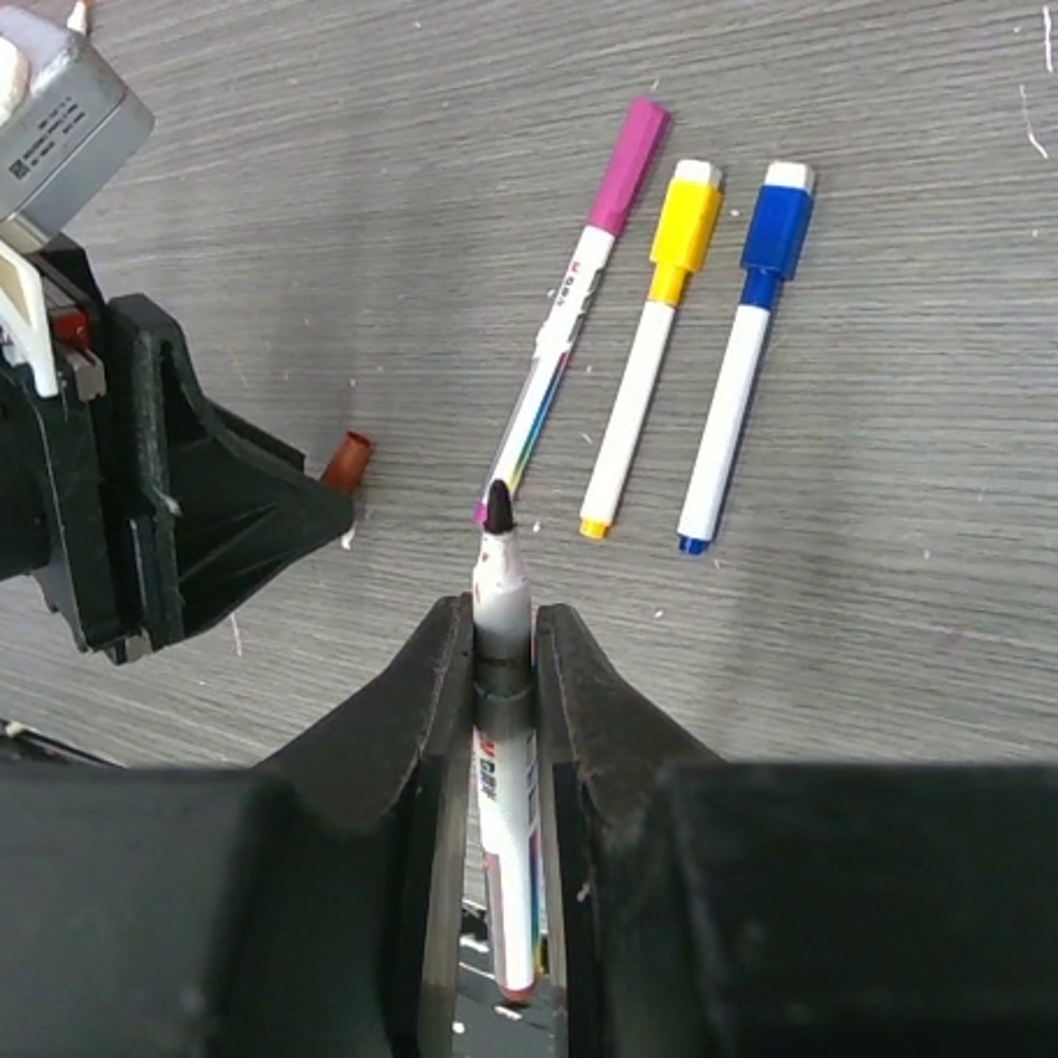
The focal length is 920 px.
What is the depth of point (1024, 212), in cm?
22.6
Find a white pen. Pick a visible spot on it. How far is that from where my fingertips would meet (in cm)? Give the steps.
Where the fingertips would meet: at (505, 621), depth: about 14.9 cm
White pen: at (780, 212), depth: about 24.6 cm
Forward = object depth - fingertip depth = 24.6 - 14.9 = 9.7 cm
Right of the fingertips: about 7.3 cm
Down from the fingertips: about -9.9 cm
Distance = sqrt(forward^2 + right^2 + down^2) = sqrt(9.7^2 + 7.3^2 + (-9.9)^2) = 15.7 cm
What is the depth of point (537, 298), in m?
0.298
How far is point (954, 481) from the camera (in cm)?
23.2
